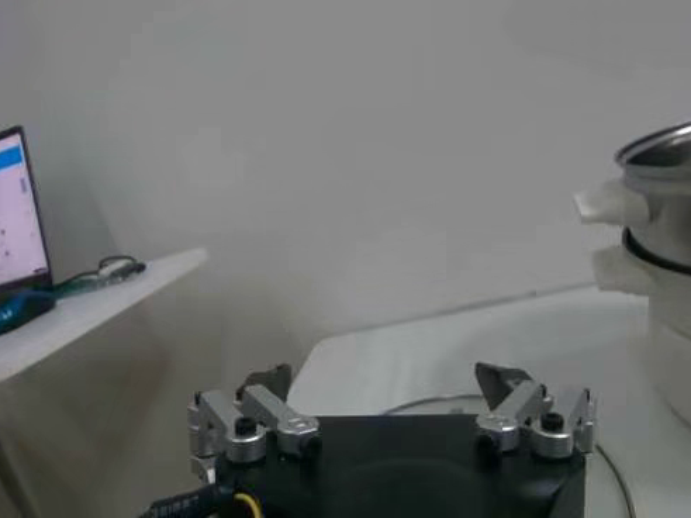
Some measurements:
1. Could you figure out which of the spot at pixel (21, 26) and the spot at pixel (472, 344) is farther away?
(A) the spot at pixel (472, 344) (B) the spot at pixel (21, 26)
B
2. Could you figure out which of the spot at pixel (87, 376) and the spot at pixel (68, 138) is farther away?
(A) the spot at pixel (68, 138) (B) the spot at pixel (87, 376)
B
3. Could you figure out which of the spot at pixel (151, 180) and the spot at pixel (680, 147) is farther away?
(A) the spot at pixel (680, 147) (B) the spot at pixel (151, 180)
B
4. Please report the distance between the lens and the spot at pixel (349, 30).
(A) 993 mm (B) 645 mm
B
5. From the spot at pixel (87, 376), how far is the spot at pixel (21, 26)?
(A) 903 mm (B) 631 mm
B
